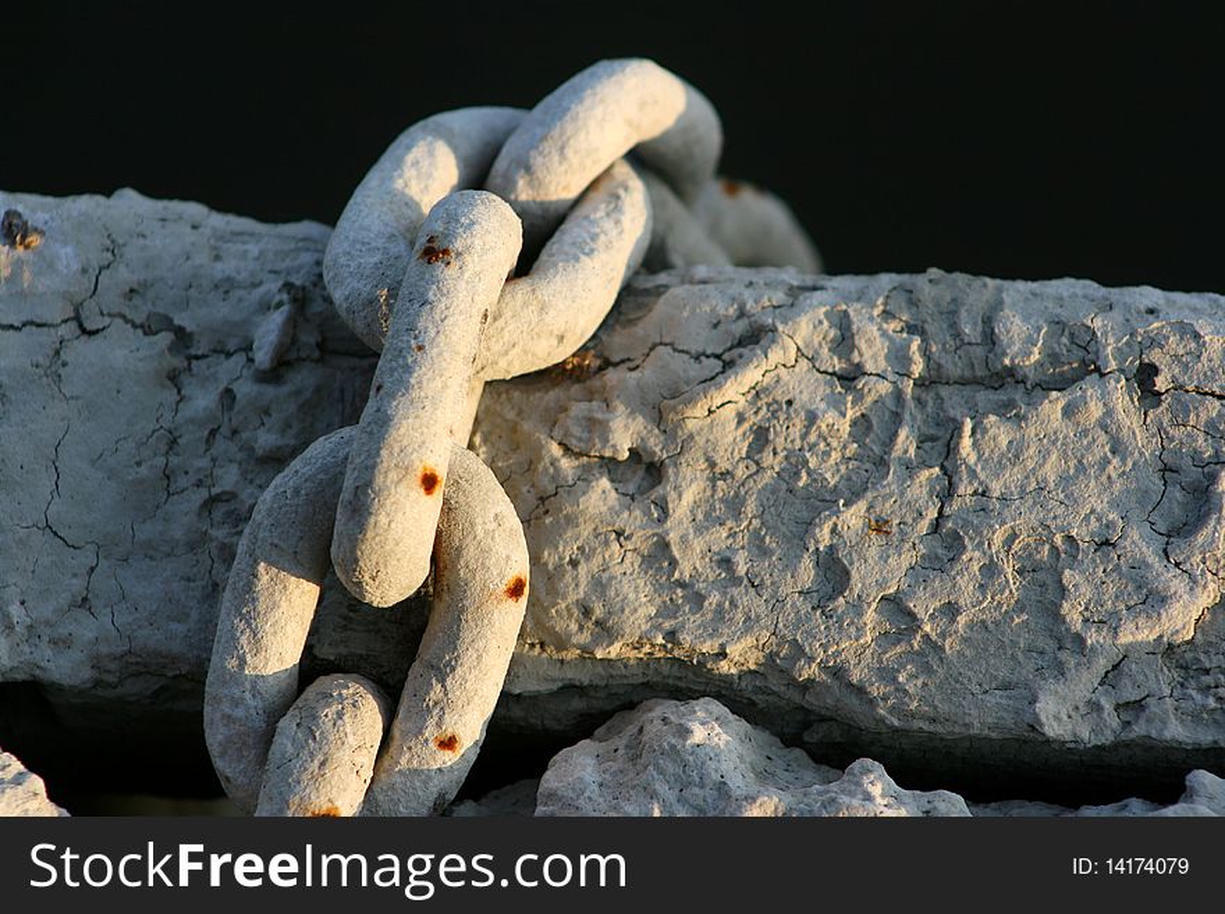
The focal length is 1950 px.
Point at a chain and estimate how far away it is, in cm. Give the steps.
Location: (428, 416)
Opposite edges: (261, 811), (628, 60)
Size in pixels = √((628 - 261)² + (811 - 60)²) = 836 px
True size ≈ 20.5 cm
Depth = focal length · true size / size in pixels = 1950 · 20.5 / 836 = 47.8 cm
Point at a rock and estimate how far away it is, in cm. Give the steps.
Location: (716, 770)
Opposite edges: (553, 761), (962, 803)
Size in pixels = √((962 - 553)² + (803 - 761)²) = 411 px
True size ≈ 10.2 cm
Depth = focal length · true size / size in pixels = 1950 · 10.2 / 411 = 48.4 cm
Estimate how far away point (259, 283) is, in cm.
56.5
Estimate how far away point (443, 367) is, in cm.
46.1
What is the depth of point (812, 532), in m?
0.51
